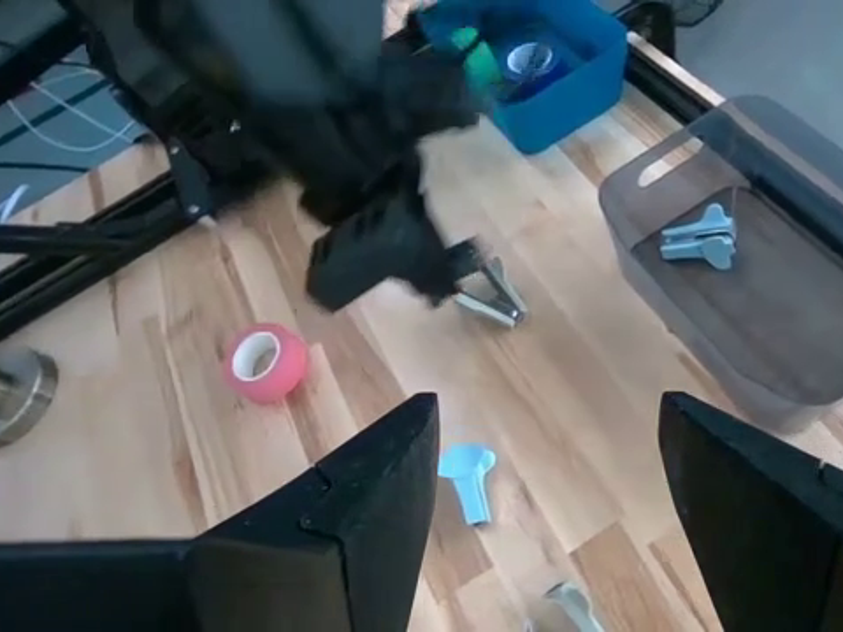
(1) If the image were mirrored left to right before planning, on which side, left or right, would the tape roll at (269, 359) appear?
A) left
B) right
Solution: B
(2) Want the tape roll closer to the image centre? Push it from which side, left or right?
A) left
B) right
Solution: A
